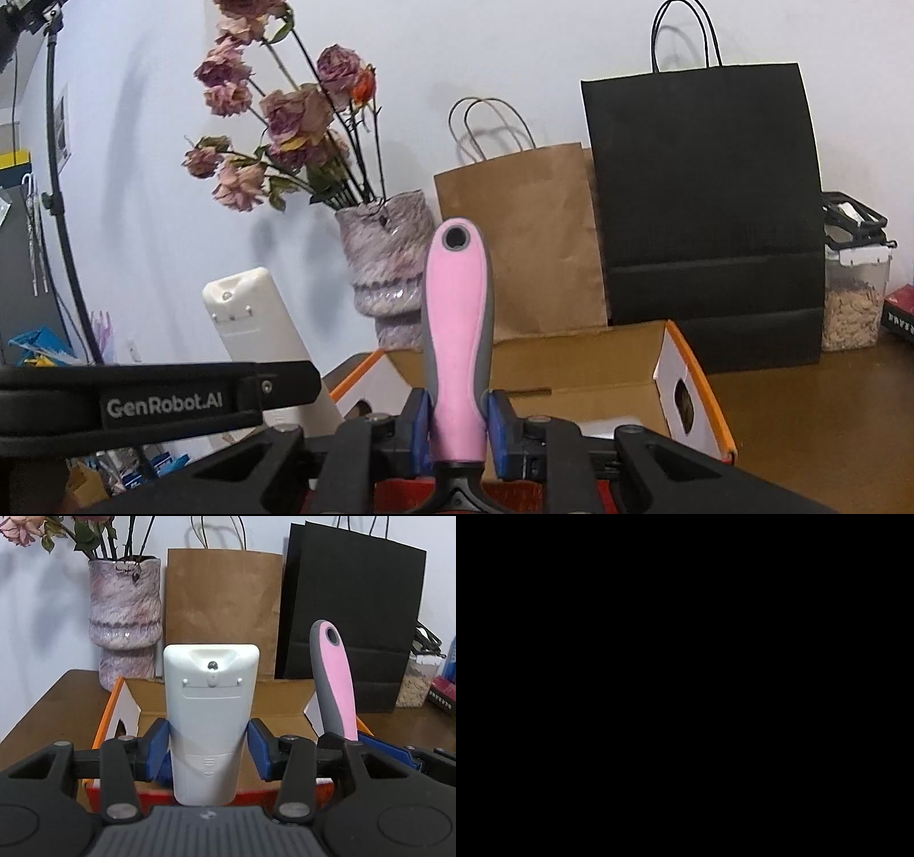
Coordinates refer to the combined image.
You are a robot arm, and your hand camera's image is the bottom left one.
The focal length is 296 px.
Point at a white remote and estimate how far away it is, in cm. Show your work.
Position in the image: (210, 712)
Opposite edges: (170, 725), (247, 725)
Size in the image = 247 - 170 = 77 px
Real size ~ 3.8 cm
Depth = focal length * real size / size in the image = 296 * 3.8 / 77 = 14.6 cm
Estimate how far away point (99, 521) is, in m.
0.366
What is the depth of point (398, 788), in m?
0.060
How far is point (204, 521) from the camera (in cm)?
52.1
